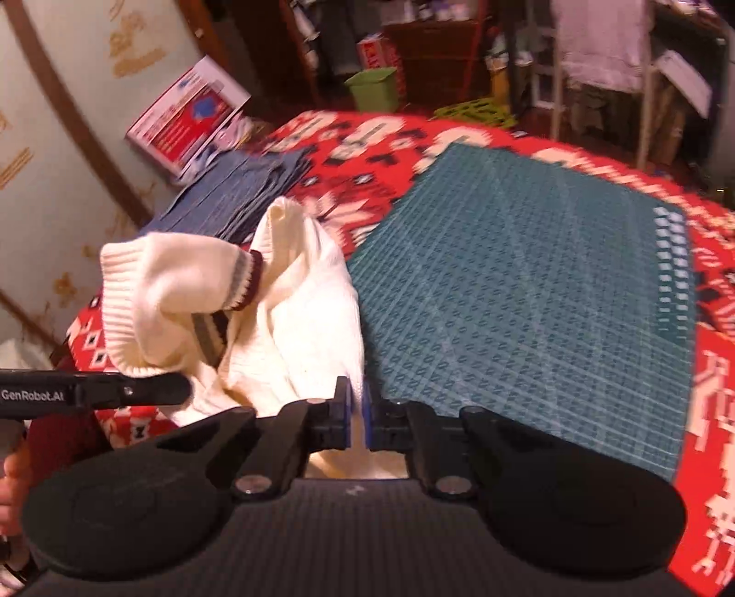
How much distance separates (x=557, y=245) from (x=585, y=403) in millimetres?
139

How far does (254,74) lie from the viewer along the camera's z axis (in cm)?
229.6

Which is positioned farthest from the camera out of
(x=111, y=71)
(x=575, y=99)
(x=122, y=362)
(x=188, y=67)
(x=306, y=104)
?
(x=306, y=104)

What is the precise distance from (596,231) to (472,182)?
137mm

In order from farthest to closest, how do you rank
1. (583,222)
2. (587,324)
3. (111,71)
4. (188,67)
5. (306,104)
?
1. (306,104)
2. (188,67)
3. (111,71)
4. (583,222)
5. (587,324)

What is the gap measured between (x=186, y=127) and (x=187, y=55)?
0.413 meters

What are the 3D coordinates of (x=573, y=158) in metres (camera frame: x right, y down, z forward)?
(0.257, -0.171, 0.317)

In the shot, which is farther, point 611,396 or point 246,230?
point 246,230

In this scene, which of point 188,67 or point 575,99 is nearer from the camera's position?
point 575,99

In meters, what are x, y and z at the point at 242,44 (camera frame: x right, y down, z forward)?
(-0.932, -2.140, 2.105)

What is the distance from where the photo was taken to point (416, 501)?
5.3cm

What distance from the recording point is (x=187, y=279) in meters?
0.164

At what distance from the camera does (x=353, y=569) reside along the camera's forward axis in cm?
3.8

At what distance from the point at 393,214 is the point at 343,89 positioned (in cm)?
202.1

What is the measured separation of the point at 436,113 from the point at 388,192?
4.299 ft

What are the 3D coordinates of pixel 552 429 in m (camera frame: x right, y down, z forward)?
(0.118, 0.076, 0.170)

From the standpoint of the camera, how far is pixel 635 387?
16.4 cm

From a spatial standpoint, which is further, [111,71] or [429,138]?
[111,71]

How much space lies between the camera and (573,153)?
324 millimetres

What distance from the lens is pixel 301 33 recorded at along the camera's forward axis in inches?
56.14

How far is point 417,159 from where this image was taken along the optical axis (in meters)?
0.374

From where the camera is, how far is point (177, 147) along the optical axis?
120.9cm

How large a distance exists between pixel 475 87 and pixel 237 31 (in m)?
2.065
